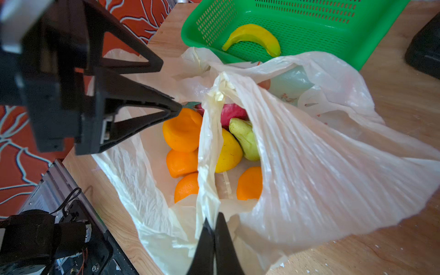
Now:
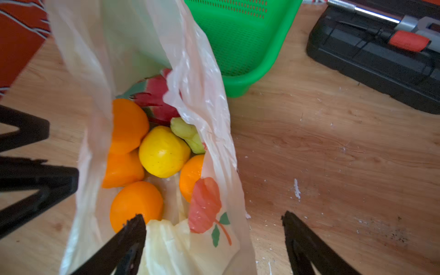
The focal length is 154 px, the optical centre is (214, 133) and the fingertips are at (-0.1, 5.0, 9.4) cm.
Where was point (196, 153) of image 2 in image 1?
[248, 159]
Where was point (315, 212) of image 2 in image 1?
[392, 245]
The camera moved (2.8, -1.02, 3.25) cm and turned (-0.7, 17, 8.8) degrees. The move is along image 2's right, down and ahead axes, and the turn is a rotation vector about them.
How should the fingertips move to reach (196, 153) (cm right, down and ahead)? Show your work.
Same point in image 1: (248, 159)
Lens distortion: small
Corrected for the turn = (248, 159) rotated by (0.7, -17, -8.8) degrees = (205, 155)
Parallax in x = 205 - 196 = 9 px, too small to triangulate
Depth by eye ≈ 25.7 cm
Right of the camera = (x - centre x) · depth / focal length = (196 - 214) · 25.7 / 154 = -3.0 cm
Down from the camera = (y - centre y) · depth / focal length = (153 - 133) · 25.7 / 154 = 3.3 cm
Offset = (right, down, depth) - fingertips = (-3.0, 3.3, 25.7) - (-0.1, 5.0, 9.4) = (-2.9, -1.7, 16.3) cm
Would the fingertips close on that exact spot? no
